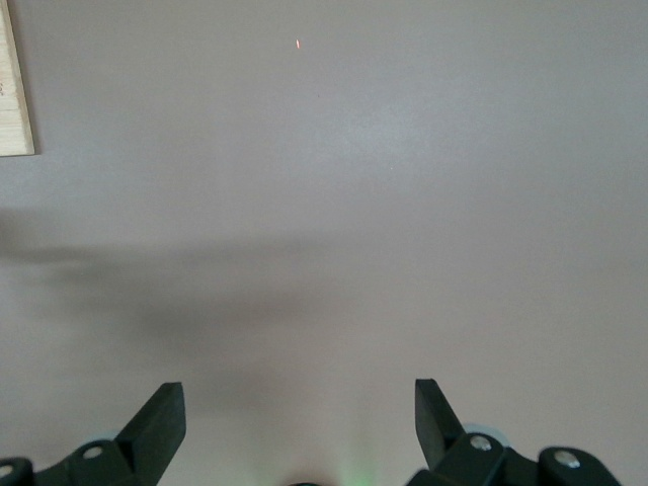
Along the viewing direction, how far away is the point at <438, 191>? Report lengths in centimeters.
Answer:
About 61.2 centimeters from the camera.
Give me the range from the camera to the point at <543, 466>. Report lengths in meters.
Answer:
That's 0.097 meters.
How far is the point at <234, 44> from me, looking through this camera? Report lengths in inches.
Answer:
Looks like 22.7 inches.
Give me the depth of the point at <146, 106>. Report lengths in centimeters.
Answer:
Roughly 59.0 centimeters.
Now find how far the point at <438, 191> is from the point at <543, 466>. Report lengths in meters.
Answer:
~0.547 meters
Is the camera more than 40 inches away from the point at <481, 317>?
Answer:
No.
